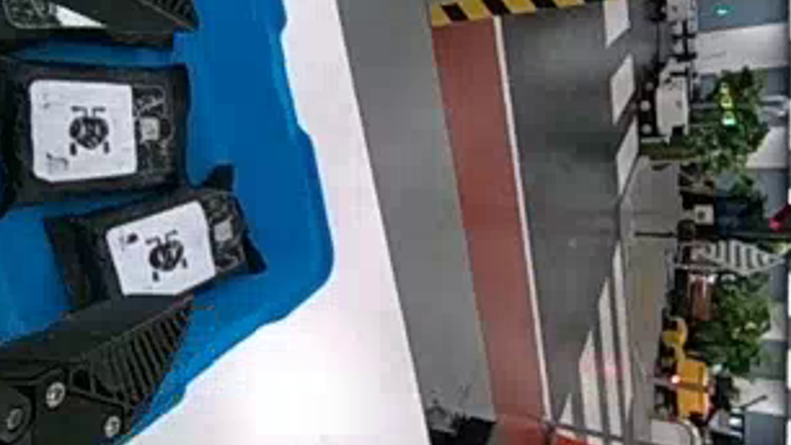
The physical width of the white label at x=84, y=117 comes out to 5.9 cm.
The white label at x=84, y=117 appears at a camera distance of 32.3 cm.
